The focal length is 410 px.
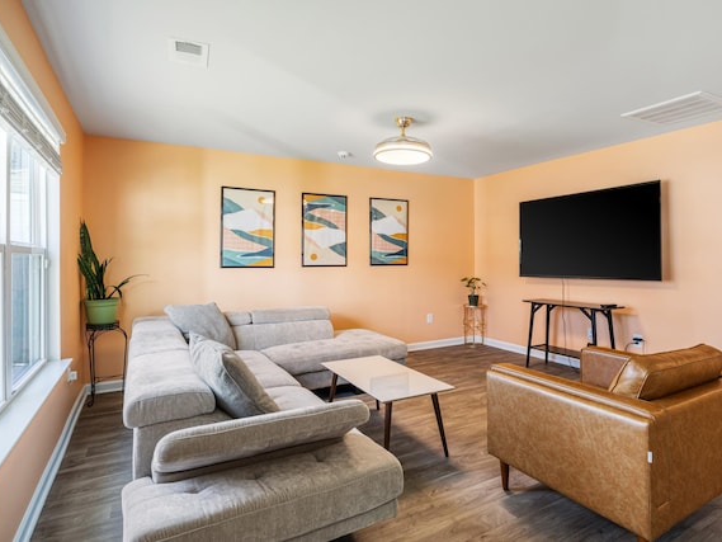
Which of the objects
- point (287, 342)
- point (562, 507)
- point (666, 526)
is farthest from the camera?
point (287, 342)

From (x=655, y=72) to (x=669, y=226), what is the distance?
1.79 m

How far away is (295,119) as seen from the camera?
3437 mm

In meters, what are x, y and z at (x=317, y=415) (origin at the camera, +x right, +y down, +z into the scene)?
(-0.16, 0.55, 1.56)

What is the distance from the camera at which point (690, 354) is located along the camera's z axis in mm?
1800

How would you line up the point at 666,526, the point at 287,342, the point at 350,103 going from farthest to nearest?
the point at 287,342 > the point at 350,103 > the point at 666,526

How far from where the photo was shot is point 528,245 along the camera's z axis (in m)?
4.87

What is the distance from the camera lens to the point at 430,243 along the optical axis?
5626 mm

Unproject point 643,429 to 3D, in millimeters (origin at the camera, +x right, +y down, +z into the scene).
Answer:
(1035, 580, 1449)

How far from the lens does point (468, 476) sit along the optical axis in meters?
2.31

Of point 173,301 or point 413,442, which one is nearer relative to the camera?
point 413,442

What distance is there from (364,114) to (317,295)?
2.29 meters

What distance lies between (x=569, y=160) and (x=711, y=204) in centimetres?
150

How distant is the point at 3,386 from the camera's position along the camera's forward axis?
78.4 inches

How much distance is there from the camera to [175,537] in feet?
3.95

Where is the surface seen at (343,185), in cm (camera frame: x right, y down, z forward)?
(-21, -104, 500)

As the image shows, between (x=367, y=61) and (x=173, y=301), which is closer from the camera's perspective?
(x=367, y=61)

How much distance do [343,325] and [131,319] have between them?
2.27 m

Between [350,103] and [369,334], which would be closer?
[350,103]

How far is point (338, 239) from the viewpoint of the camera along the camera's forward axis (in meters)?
4.99

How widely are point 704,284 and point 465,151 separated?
254 cm

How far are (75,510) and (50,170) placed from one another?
1.96m

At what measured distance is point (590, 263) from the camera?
4.20 metres
